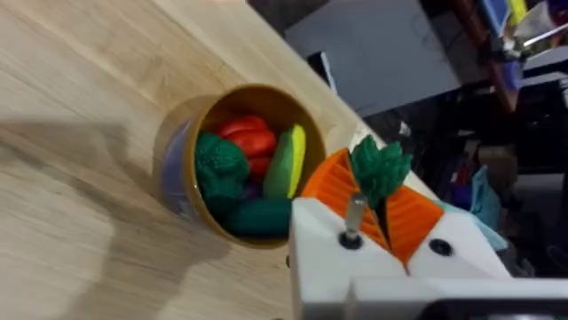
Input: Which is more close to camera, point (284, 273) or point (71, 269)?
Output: point (71, 269)
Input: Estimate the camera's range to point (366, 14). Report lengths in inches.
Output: about 52 in
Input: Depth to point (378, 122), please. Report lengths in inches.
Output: about 73 in
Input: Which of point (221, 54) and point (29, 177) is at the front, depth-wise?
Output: point (29, 177)
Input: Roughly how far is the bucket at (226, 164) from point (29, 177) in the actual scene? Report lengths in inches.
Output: about 6 in
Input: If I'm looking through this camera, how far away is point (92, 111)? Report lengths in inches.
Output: about 11 in
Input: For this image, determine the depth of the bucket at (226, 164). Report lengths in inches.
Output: about 10 in
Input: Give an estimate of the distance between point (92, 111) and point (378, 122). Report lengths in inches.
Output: about 69 in
